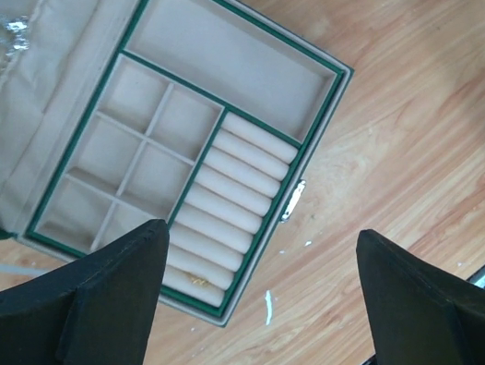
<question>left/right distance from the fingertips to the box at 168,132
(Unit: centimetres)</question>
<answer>7.5 centimetres left</answer>
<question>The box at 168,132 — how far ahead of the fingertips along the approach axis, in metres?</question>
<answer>0.143 metres</answer>
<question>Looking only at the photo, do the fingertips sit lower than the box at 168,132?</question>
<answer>yes</answer>
